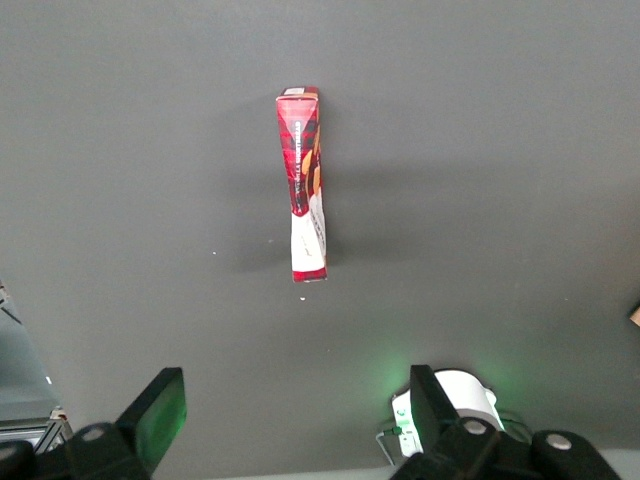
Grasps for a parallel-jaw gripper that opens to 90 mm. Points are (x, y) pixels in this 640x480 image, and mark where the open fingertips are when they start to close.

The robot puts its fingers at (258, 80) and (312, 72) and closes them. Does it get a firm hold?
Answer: No

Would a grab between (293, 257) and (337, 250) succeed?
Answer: No

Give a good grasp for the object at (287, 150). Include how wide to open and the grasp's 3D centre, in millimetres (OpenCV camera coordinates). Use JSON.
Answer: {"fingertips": [[281, 194], [316, 192]], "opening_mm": 40, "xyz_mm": [-27, -59, 439]}

